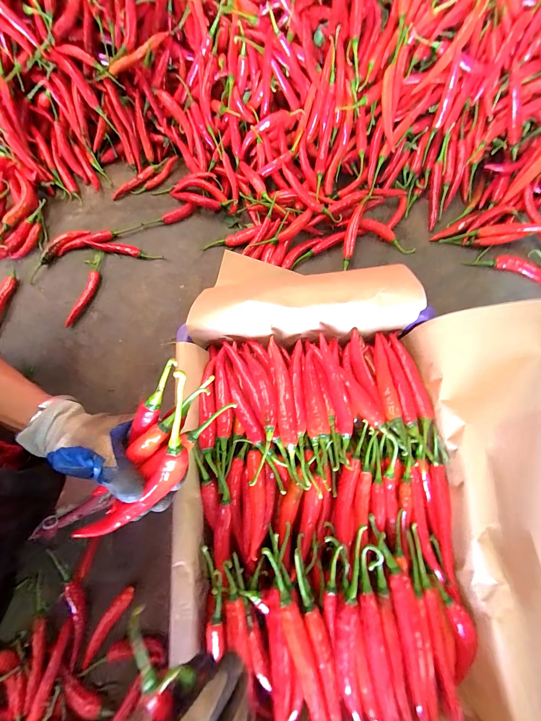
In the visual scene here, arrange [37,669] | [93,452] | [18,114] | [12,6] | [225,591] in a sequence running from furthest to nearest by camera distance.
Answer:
[18,114]
[12,6]
[37,669]
[225,591]
[93,452]

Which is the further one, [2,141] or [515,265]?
[2,141]

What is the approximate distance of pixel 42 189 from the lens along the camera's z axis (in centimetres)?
57.1

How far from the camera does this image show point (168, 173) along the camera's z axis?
58.3 centimetres

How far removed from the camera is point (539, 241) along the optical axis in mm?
514

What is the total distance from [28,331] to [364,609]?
0.669 meters

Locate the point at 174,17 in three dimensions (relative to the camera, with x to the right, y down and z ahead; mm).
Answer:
(-185, -664, 534)

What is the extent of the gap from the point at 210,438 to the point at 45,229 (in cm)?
57.6

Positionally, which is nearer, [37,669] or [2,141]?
[37,669]

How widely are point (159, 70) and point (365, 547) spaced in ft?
2.815

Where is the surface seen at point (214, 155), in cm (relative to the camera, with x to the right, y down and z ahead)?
(-11.3, -41.2, 55.9)

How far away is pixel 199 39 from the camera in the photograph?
51.7 centimetres

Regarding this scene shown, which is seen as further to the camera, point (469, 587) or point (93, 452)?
point (469, 587)

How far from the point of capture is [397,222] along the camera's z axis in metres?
0.544

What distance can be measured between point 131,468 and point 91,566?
0.317 metres

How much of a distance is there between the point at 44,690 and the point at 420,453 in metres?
0.557

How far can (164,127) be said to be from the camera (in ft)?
1.812

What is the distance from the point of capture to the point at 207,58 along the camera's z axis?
1.670ft

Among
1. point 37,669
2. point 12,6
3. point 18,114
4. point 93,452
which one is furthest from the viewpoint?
point 18,114

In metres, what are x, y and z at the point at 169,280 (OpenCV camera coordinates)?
(-0.191, -0.151, 0.532)

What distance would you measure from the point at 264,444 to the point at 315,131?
592 mm

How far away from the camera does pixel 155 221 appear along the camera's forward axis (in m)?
0.562

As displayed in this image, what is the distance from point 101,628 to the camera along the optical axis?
1.281ft
